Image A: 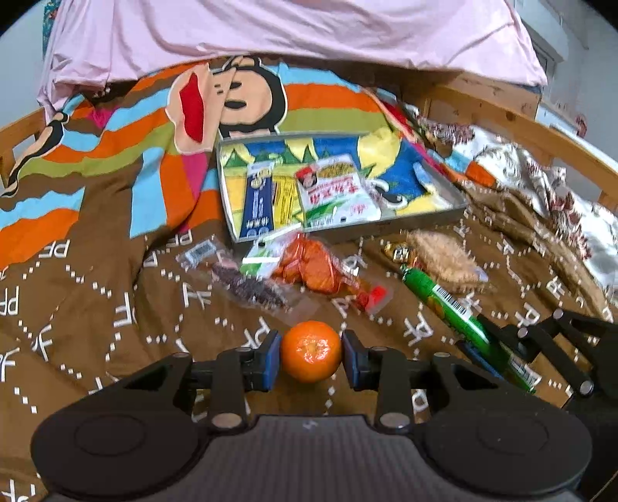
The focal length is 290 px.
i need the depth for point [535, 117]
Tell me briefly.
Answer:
0.44 m, roughly.
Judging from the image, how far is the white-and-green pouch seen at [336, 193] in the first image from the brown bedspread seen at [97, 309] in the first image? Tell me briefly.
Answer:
Roughly 0.30 m in a straight line.
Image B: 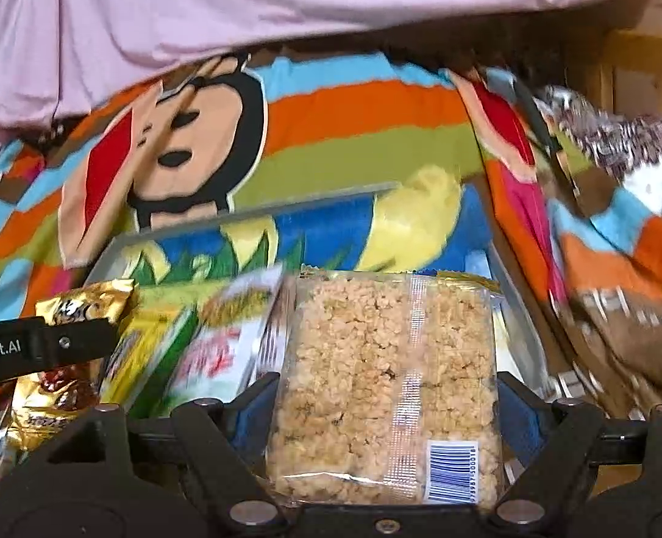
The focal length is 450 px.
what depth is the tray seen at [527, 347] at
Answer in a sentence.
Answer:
The camera is 0.23 m from the tray seen at [527, 347].
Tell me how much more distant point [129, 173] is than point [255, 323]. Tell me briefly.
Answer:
Around 0.17 m deeper.
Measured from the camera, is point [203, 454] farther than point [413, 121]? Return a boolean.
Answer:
false
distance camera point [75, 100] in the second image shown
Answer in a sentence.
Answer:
The depth is 0.70 m.
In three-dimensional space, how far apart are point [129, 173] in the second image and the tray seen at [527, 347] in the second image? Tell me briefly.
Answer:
~0.43 m
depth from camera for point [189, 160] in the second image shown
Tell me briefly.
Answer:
Depth: 0.50 m.
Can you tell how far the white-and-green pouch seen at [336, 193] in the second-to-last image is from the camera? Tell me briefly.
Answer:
Somewhere near 0.36 m.
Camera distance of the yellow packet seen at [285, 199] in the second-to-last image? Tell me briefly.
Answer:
Roughly 0.37 m.
